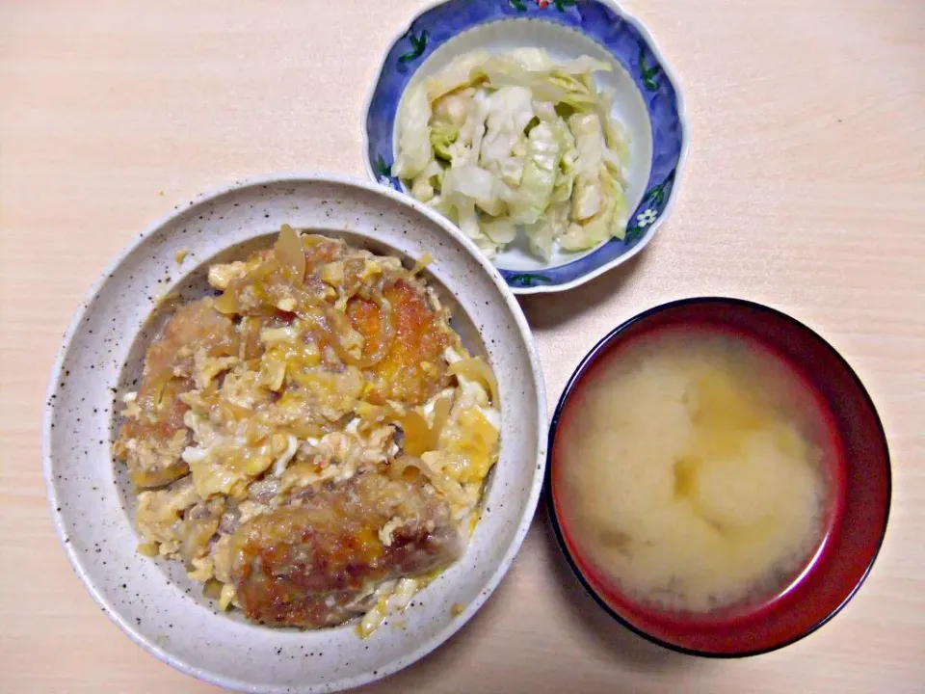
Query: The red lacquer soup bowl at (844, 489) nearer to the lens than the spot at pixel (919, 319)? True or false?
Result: True.
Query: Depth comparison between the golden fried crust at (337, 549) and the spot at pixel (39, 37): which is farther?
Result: The spot at pixel (39, 37).
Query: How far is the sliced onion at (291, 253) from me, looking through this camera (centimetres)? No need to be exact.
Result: ~29 centimetres.
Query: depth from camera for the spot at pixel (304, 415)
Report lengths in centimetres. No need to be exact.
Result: ~28 centimetres.
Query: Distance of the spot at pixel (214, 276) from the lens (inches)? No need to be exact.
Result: ~12 inches.
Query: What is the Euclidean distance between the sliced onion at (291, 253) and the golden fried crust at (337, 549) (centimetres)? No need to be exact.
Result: ~10 centimetres.
